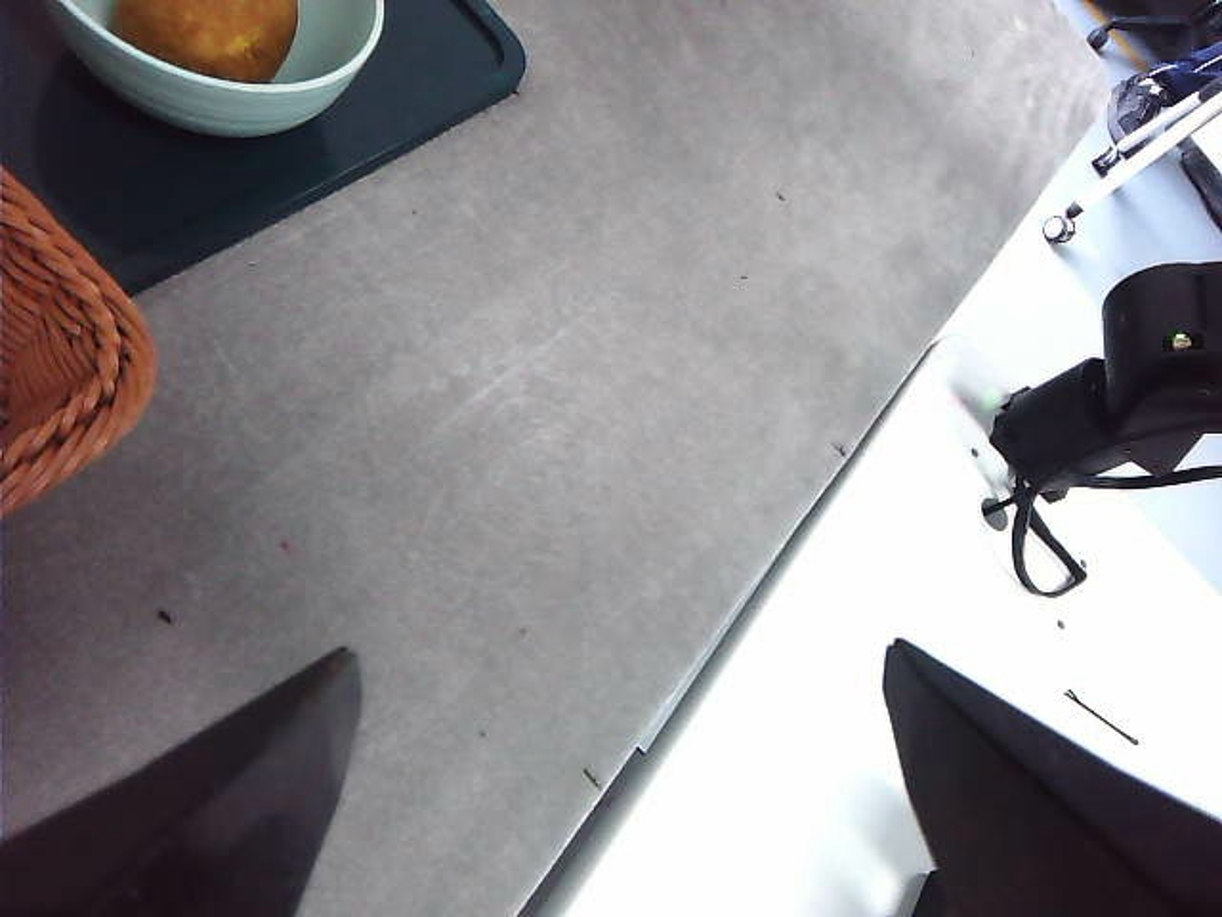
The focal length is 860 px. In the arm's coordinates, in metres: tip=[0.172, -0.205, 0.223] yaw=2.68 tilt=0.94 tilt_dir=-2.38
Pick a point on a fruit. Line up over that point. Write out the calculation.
Fruit: at (207, 31)
Spot straight below the gripper: (372, 823)
Error right in the picture ≈ -0.104 m
Error up in the picture ≈ 0.251 m
Picture right, in the arm's axes = (cos(yaw), sin(yaw)) = (cos(2.68), sin(2.68)) = (-0.895, 0.445)
Picture up, in the arm's axes = (-sin(yaw), cos(yaw)) = (-0.445, -0.895)
Move = error right · picture right + error up · picture up = -0.104 · (-0.895, 0.445) + 0.251 · (-0.445, -0.895) = (-0.019, -0.271) m
Goal = tip + move = (0.172, -0.205) + (-0.019, -0.271) = (0.153, -0.476) m
Distance to move = √((-0.019)² + (-0.271)²) = 0.272 m
Already lined up (within 0.02 m)? 0.272 ≥ 0.02, so no
